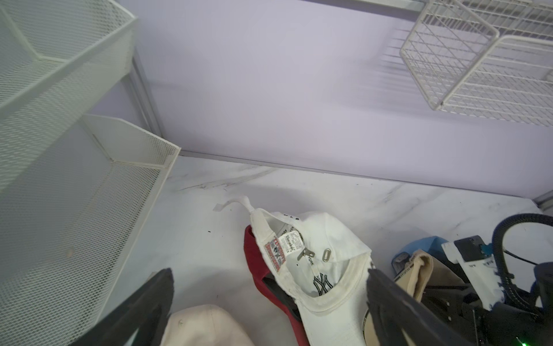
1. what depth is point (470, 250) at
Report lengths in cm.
~30.2 cm
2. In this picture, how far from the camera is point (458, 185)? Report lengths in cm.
~60.2 cm
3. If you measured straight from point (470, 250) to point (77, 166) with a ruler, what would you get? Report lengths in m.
~0.609 m
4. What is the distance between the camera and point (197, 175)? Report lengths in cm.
~51.1 cm
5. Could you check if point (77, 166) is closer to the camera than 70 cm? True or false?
True
